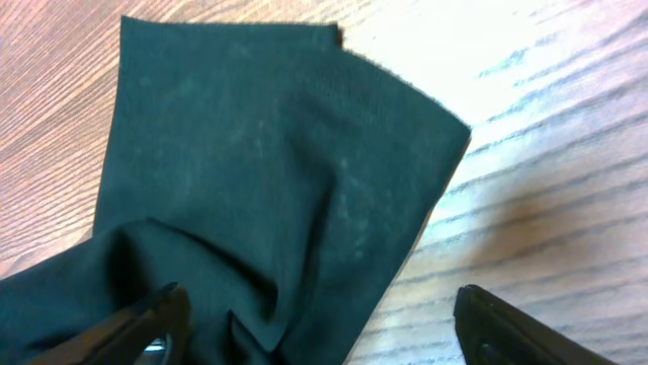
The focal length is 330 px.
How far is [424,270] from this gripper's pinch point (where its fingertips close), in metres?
0.060

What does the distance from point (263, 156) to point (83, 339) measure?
11.2cm

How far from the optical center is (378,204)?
5.57 inches

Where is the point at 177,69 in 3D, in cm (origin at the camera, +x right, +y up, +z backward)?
(-8.3, 6.5, -19.0)

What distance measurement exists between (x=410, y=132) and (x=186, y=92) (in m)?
0.129

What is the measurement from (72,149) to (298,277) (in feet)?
0.668

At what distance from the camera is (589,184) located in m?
0.113

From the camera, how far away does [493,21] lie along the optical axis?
124 millimetres

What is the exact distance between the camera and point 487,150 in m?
0.126

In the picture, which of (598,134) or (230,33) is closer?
(598,134)

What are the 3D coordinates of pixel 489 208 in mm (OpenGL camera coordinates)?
(65, -11, -126)

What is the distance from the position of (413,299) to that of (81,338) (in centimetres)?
11.6

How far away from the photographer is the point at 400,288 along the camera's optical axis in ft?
0.461

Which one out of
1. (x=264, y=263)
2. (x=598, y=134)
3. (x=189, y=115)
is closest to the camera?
(x=598, y=134)

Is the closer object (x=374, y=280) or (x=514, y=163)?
(x=514, y=163)

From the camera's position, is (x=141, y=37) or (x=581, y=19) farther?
(x=141, y=37)

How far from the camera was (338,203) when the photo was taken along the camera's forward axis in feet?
0.485

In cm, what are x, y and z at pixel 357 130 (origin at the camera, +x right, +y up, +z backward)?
(1.6, 2.2, -14.5)

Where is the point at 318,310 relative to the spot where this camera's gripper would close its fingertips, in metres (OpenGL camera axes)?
(-0.001, -0.026, -0.059)

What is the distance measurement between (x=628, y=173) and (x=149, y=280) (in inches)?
9.14

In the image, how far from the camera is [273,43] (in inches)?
6.42

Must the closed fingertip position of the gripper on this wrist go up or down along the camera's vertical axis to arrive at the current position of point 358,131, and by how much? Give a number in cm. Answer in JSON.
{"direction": "up", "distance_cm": 5.7}

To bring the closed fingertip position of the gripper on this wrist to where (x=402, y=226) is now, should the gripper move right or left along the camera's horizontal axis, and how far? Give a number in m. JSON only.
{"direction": "right", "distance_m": 0.034}

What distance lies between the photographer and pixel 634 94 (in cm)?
10.8

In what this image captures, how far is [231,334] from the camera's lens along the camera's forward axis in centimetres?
17.3

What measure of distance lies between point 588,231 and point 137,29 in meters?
0.252

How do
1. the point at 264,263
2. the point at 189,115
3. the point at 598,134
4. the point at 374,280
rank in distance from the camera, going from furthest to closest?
the point at 189,115 > the point at 264,263 > the point at 374,280 > the point at 598,134
